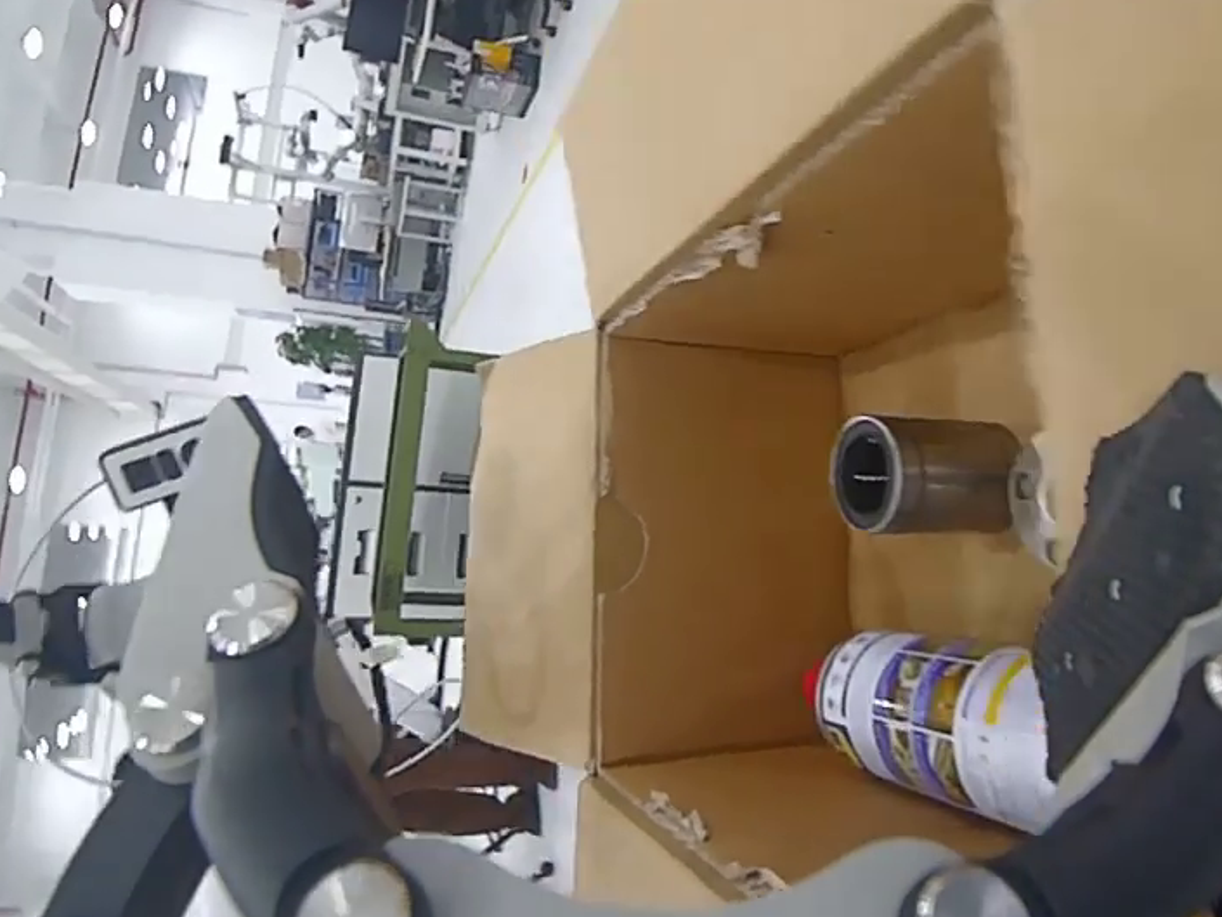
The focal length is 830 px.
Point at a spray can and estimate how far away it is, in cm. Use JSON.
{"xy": [949, 718], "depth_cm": 30.5}
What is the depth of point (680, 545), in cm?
44.4
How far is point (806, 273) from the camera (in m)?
0.357
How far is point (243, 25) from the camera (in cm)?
619.9
